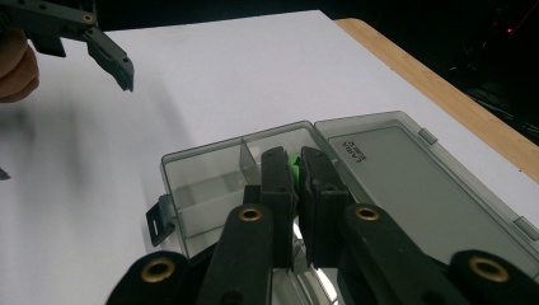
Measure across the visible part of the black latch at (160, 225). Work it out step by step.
Physical size ≈ 2.7 cm
Edge pixels: (157, 201), (163, 240)
Size in the image = √((163 - 157)² + (240 - 201)²) = 39 px
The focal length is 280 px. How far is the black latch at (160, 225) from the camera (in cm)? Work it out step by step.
Distance = focal length · physical size / size in the image = 280 · 2.7 / 39 = 19.4 cm
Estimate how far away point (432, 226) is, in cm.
23.9
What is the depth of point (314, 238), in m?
0.077
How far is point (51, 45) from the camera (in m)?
0.192
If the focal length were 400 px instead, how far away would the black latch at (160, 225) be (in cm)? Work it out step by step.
Distance = focal length · physical size / size in the image = 400 · 2.7 / 39 = 27.7 cm
